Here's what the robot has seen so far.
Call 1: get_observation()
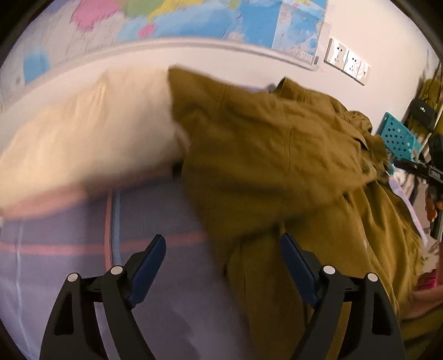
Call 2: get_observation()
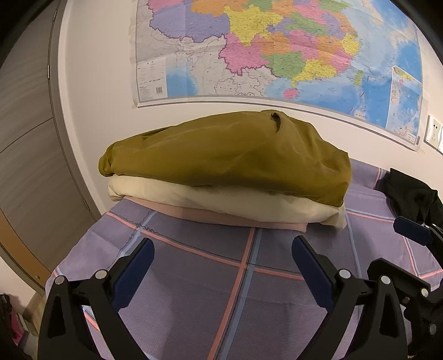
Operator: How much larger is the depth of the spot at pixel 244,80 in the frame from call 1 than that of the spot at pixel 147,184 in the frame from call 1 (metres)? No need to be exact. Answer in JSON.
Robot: {"answer_m": 0.17}
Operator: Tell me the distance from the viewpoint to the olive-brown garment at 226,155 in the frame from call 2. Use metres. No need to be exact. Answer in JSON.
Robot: {"answer_m": 0.22}
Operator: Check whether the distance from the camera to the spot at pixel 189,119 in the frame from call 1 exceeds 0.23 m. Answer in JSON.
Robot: {"answer": false}
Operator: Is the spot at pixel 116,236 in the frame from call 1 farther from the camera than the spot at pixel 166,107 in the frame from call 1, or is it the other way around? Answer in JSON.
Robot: {"answer": "spot at pixel 166,107 in the frame from call 1"}
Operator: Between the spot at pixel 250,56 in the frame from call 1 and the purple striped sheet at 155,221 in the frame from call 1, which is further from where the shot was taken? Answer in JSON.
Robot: {"answer": "spot at pixel 250,56 in the frame from call 1"}
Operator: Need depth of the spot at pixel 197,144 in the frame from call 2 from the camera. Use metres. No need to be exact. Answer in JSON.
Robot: {"answer_m": 0.26}
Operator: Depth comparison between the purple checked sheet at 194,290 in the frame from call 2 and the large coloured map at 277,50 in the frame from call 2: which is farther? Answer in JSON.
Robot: {"answer": "large coloured map"}
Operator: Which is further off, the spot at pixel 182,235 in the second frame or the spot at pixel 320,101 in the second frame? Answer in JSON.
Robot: {"answer": "spot at pixel 320,101 in the second frame"}
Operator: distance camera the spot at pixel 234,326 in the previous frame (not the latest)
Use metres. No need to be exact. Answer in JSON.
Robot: {"answer_m": 0.10}
